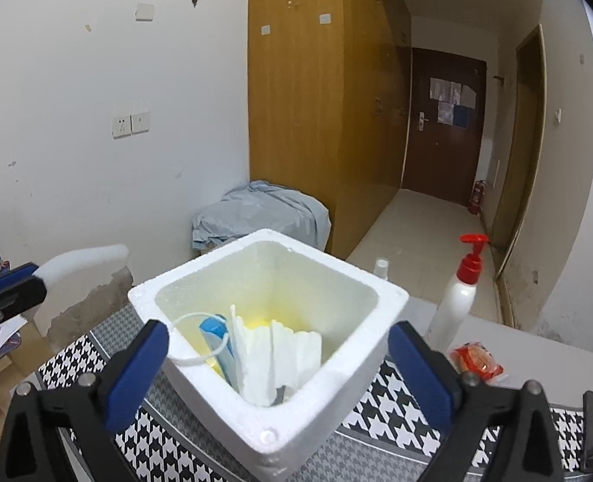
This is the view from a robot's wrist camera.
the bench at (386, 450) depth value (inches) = 8.4
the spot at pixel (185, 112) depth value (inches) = 42.3
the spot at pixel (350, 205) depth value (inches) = 65.0
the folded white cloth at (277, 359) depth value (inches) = 8.6
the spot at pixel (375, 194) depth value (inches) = 87.6
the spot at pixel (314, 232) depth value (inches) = 53.7
